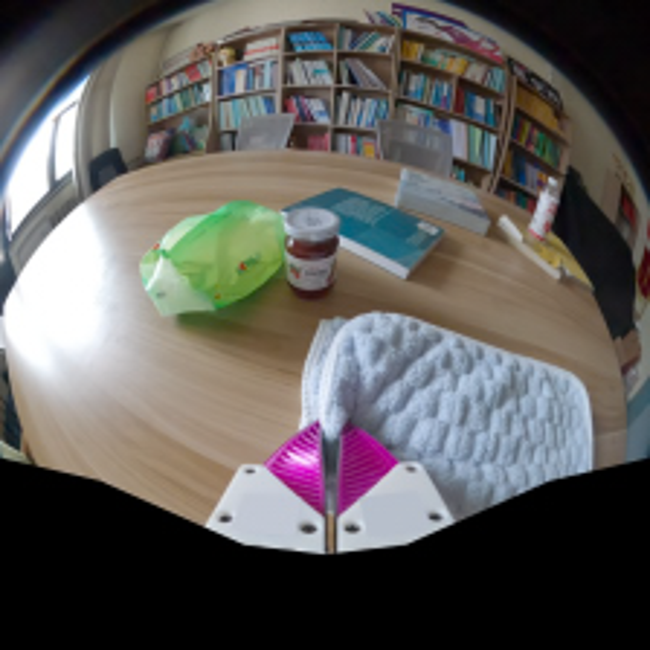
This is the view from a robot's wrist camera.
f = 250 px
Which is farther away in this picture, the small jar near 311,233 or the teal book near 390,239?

the teal book

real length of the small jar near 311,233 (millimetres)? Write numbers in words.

ninety-five millimetres

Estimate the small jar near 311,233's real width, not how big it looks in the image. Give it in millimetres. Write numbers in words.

fifty millimetres

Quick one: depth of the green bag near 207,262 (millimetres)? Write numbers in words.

two hundred fifty-two millimetres

